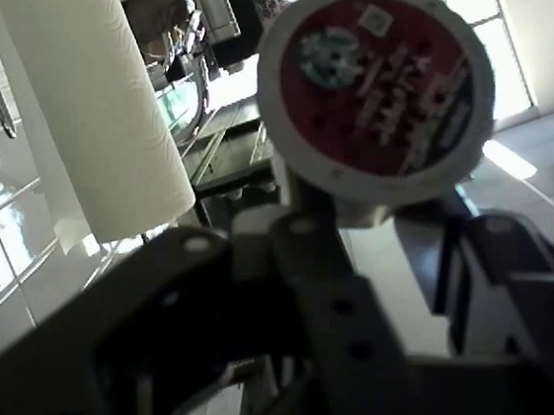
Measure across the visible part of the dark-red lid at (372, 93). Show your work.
Actual span ~ 4.6 cm
Endpoints: (257, 93), (494, 93)
Span in pixels = 494 - 257 = 237 px
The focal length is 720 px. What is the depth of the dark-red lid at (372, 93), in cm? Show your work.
Depth = focal length * actual span / span in pixels = 720 * 4.6 / 237 = 14.0 cm
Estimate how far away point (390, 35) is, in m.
0.143
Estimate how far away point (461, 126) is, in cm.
13.8
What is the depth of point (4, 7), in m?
0.592
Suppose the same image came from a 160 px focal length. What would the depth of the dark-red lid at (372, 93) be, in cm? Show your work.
Depth = focal length * actual span / span in pixels = 160 * 4.6 / 237 = 3.1 cm
